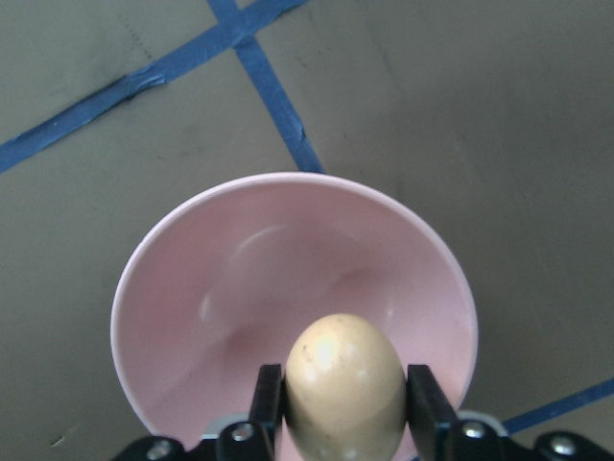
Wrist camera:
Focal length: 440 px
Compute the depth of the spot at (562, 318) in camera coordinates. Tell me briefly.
It's roughly 22.0 cm from the lens.

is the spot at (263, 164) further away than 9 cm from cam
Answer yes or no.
Yes.

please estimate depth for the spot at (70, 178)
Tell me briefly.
About 20.2 cm.

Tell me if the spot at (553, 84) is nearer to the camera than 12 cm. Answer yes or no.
No.

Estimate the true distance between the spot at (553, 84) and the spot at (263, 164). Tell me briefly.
Somewhere around 12.9 cm.

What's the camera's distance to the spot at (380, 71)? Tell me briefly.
The depth is 18.8 cm.

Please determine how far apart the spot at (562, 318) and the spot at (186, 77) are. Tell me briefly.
About 21.1 cm.

